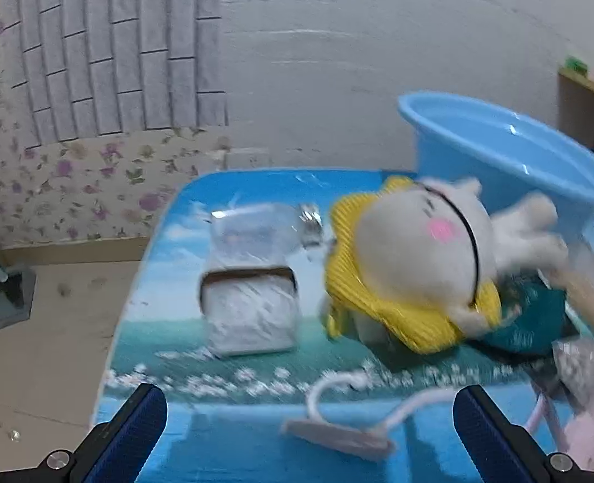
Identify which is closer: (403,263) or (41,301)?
(403,263)

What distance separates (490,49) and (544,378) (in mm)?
823

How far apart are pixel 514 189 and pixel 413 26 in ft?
2.106

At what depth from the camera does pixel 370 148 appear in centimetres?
85.5

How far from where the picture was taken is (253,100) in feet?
2.529

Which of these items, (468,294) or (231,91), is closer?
(468,294)

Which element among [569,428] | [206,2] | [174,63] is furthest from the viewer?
[174,63]

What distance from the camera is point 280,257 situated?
257 mm

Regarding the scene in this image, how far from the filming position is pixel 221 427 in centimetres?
15.1

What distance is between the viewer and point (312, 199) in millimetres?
327

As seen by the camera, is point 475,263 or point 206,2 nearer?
point 475,263

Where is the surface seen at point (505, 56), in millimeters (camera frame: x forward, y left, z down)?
(661, -518, -495)

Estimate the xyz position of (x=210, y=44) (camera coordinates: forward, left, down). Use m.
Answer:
(0.677, 0.199, -0.459)

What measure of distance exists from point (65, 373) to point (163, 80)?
2.622 ft

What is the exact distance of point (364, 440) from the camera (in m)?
0.138

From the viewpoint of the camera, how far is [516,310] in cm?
17.5

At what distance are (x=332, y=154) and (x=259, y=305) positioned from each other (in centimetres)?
74.0

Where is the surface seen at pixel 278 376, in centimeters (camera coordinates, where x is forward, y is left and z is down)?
(17.7, 1.1, 7.4)

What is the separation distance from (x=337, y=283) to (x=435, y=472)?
10.9cm

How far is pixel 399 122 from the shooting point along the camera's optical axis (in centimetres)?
80.5

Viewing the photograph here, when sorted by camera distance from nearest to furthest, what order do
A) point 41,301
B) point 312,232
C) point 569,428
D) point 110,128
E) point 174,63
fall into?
point 569,428 → point 312,232 → point 174,63 → point 110,128 → point 41,301

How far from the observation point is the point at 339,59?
70.9 centimetres

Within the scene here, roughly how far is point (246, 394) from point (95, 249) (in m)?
1.079
